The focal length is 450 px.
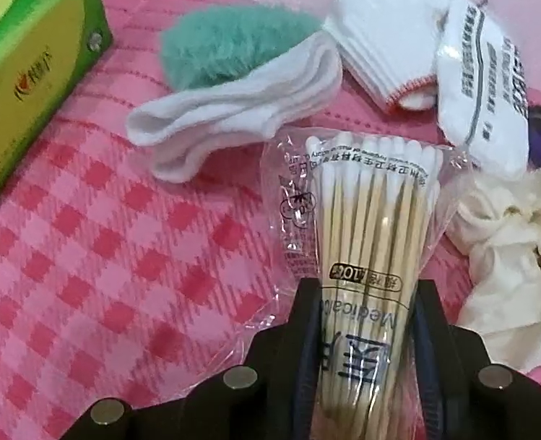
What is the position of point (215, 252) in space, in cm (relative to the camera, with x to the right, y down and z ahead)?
(-2.3, 1.4, 18.5)

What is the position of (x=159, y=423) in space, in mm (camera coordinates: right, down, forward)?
(-22, 38, 76)

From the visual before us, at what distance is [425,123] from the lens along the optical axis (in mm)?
212

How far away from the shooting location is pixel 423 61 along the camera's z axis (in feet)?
0.654

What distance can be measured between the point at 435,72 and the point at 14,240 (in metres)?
0.224

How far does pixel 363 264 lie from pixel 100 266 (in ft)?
0.416

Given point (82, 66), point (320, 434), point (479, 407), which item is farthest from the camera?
point (82, 66)

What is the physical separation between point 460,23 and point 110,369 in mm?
232

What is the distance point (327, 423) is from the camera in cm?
9.6

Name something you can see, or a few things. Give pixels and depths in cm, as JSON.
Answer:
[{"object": "pink checked cloth", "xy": [45, 303], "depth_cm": 17.8}, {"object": "cream scrunchie", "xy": [537, 267], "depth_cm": 14.7}, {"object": "white sock", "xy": [233, 115], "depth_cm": 16.4}, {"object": "white packet", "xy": [482, 83], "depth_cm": 18.1}, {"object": "teal fluffy puff", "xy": [226, 43], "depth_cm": 18.9}]

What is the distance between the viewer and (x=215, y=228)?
19.0cm

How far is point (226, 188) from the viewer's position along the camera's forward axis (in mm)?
200

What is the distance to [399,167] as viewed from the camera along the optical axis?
11.9cm

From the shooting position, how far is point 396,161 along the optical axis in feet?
0.392

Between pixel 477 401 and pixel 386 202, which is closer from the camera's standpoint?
pixel 477 401

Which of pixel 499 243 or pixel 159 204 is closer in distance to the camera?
pixel 499 243

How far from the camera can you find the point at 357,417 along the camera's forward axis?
9.3cm
